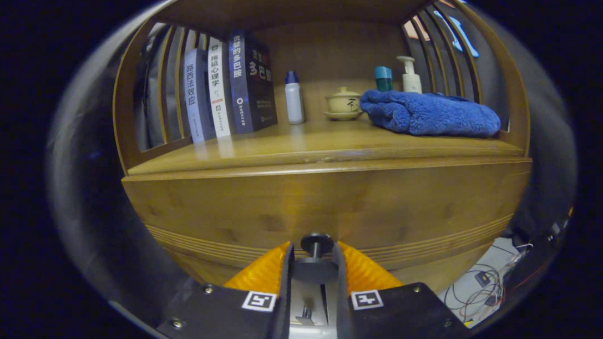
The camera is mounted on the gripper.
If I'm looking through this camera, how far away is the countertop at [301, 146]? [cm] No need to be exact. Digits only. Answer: 15
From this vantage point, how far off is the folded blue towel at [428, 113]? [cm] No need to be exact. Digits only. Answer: 14
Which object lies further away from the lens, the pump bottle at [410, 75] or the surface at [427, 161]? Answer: pump bottle at [410, 75]
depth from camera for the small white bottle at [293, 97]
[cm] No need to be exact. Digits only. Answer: 36
